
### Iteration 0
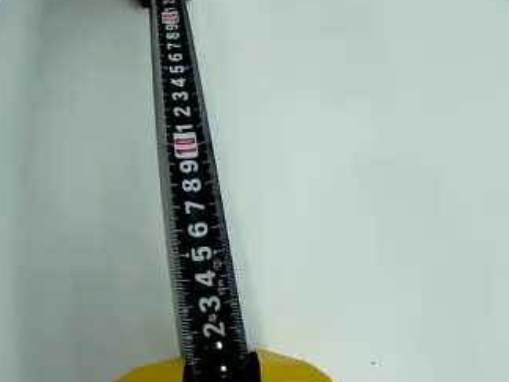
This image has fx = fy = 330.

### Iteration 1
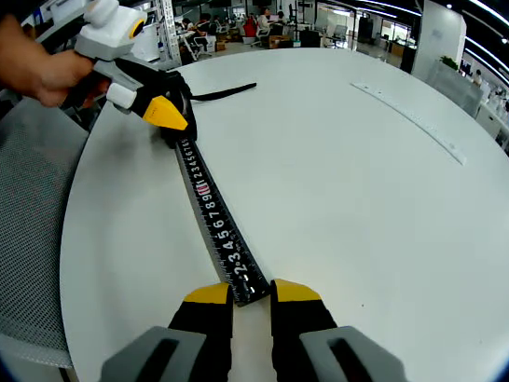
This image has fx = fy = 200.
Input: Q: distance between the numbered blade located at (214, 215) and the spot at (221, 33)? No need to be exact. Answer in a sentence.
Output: The actual distance between the numbered blade located at (214, 215) and the spot at (221, 33) is close to 5.77 m.
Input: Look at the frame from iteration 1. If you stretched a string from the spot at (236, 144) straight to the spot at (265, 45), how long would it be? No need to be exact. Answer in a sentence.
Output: In the real scene, the spot at (236, 144) and the spot at (265, 45) are separated by 4.86 m, point to point.
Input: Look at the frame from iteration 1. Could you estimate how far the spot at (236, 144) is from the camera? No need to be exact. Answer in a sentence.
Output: The camera is separated from the spot at (236, 144) by 0.22 m.
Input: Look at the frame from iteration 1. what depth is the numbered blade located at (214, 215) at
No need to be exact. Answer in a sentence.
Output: Relative to the camera, the numbered blade located at (214, 215) sits at a depth of 0.15 m.
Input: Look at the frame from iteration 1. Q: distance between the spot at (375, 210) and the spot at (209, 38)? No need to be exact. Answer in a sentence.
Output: The straight-line distance between the spot at (375, 210) and the spot at (209, 38) is 4.60 m.
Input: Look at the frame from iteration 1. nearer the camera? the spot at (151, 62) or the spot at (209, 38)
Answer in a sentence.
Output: Of the spot at (151, 62) and the spot at (209, 38), the lower depth value goes to the spot at (151, 62).
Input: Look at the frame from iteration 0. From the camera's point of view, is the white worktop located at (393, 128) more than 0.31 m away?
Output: no
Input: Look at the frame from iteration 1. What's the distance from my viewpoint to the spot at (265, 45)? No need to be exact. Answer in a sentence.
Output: The spot at (265, 45) is at a depth of 3.71 m.
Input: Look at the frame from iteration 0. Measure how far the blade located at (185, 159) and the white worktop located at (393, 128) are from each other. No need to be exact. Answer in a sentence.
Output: The distance of the blade located at (185, 159) from the white worktop located at (393, 128) is about 0.11 m.
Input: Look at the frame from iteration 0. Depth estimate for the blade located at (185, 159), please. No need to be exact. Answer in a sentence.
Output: The blade located at (185, 159) lies at roughly 0.15 m from the camera.
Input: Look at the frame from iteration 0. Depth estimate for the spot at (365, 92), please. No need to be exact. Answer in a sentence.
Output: Measured from the camera, the spot at (365, 92) is 0.17 m away.
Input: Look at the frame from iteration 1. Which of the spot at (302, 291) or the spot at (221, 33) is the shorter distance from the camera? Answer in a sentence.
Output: Between the spot at (302, 291) and the spot at (221, 33), the lens is nearest to the spot at (302, 291).
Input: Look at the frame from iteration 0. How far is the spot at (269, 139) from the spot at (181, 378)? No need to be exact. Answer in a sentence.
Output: As the crow flies, the spot at (269, 139) to the spot at (181, 378) is 0.11 m.
